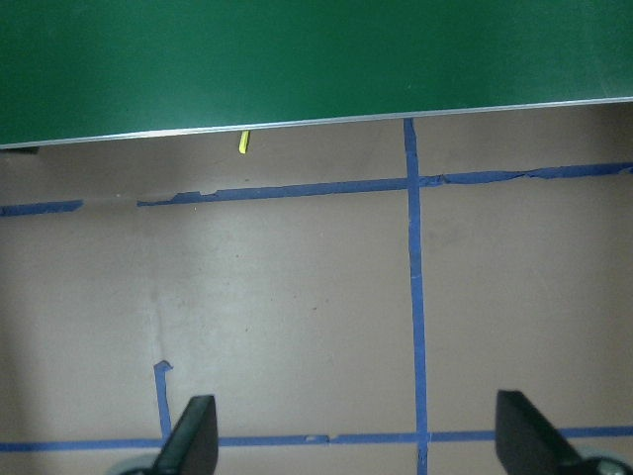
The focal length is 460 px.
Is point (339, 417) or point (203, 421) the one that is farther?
point (339, 417)

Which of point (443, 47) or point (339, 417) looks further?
point (339, 417)

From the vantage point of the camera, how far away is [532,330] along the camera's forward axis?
41.0cm

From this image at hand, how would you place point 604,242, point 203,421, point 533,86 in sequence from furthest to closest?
point 604,242, point 533,86, point 203,421

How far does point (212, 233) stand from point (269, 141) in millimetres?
98

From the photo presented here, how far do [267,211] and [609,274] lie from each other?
0.31 meters

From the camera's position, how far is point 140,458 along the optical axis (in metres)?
0.45

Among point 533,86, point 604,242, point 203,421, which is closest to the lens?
point 203,421

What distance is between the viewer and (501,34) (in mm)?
312

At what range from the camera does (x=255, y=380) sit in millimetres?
433

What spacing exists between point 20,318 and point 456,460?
0.44m

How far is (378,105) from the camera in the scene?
0.32m

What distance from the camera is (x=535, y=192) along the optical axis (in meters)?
0.39

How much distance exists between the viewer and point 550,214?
0.40 metres

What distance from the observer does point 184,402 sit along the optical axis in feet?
1.44

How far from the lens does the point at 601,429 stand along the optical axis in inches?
16.50

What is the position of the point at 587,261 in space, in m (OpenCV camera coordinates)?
(0.234, 0.022, 0.399)

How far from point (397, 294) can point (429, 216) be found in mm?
76

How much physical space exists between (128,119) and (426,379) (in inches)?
13.18

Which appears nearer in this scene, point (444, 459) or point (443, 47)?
point (443, 47)

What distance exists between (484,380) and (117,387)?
34.8 centimetres

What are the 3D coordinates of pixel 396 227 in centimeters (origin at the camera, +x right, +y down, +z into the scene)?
(6.7, -0.9, 40.5)

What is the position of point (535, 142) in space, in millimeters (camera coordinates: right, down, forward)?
(183, -80, 388)
